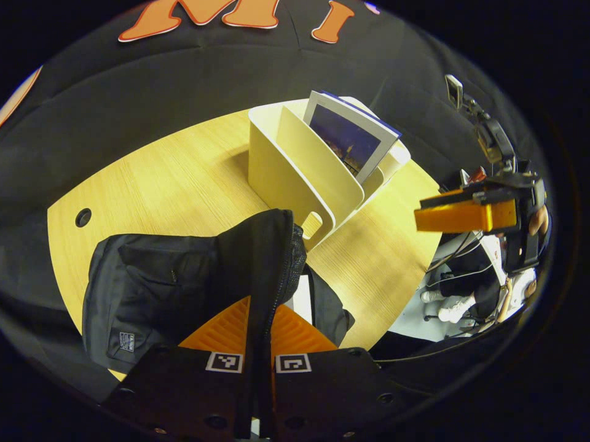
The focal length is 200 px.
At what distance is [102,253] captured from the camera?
21.5 cm

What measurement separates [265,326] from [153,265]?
10.58 inches

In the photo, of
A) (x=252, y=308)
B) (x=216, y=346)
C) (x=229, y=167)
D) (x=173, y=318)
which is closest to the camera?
(x=216, y=346)

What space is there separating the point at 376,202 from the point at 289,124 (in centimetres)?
31.3

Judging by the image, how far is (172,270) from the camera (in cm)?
26.4

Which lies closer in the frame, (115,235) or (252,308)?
(252,308)

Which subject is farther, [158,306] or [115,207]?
[115,207]

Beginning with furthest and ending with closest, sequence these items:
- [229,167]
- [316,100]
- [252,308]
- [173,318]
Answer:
[229,167]
[316,100]
[173,318]
[252,308]

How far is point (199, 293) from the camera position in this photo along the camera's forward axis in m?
0.264

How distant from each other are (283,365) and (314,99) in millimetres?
379

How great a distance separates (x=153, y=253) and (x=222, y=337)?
270mm

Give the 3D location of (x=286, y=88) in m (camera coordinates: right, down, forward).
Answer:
(-0.001, -0.522, 0.536)

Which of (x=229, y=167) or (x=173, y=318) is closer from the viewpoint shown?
(x=173, y=318)

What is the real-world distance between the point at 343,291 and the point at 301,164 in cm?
29.4

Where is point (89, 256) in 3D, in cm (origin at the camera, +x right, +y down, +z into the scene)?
(-44.4, 9.0, 24.5)

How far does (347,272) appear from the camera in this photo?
0.379 m

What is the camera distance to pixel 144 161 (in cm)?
39.1

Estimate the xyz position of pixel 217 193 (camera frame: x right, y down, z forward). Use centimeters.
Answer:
(-16.6, -7.0, 39.8)

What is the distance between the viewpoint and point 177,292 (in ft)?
0.825

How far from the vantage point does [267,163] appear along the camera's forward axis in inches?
12.32

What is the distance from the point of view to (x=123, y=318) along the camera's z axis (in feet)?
0.609

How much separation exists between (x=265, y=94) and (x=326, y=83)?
0.295m

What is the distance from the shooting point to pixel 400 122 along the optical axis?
0.924 metres
